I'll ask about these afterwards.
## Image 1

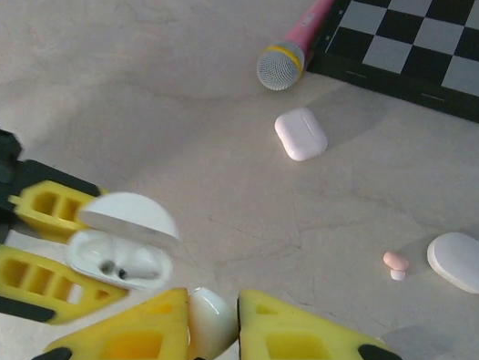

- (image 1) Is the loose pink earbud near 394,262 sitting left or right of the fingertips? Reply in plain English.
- To line up with the loose pink earbud near 394,262, the gripper must shift right.
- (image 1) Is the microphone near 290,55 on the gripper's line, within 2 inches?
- no
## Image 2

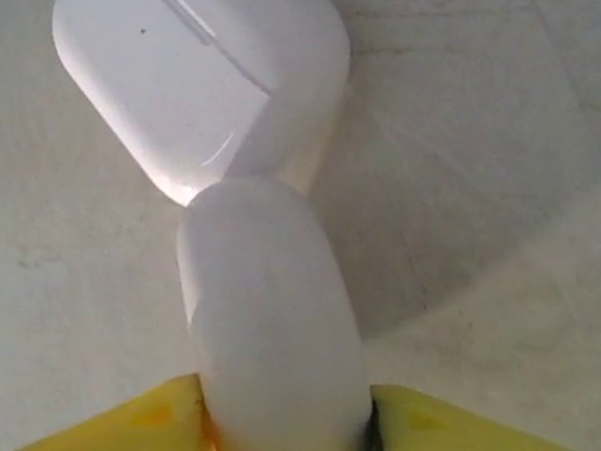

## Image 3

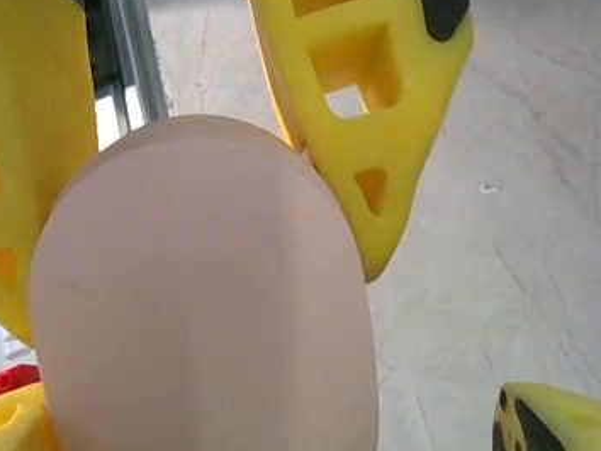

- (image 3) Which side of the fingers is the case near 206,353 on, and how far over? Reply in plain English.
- Measured sideways from the fingers, the position of the case near 206,353 is 0.4 inches to the left.
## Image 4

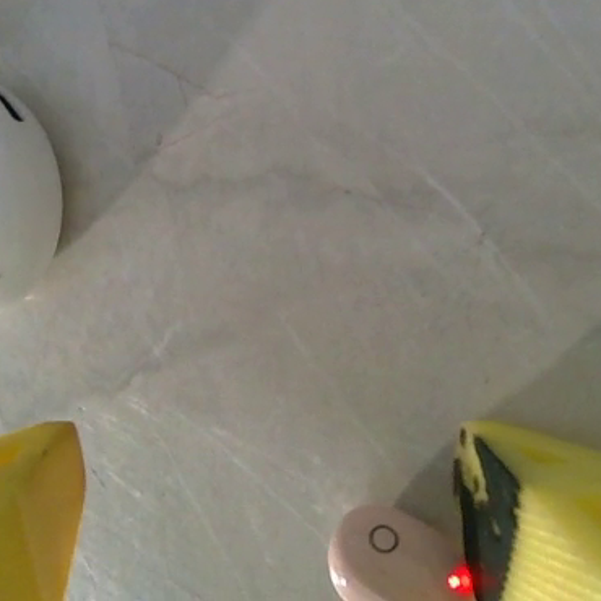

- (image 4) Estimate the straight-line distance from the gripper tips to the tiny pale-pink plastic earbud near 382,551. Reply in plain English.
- The tiny pale-pink plastic earbud near 382,551 sits 0.8 inches from the gripper's fingertips.
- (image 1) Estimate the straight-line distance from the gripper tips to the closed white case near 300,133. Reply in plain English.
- The gap between the jaw tips and the closed white case near 300,133 is about 12.5 inches.
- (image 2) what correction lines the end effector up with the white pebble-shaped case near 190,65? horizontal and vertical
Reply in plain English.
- Aiming the tool tip at the white pebble-shaped case near 190,65 without moving forward requires 0.6 inches to the left and 1.6 inches up.
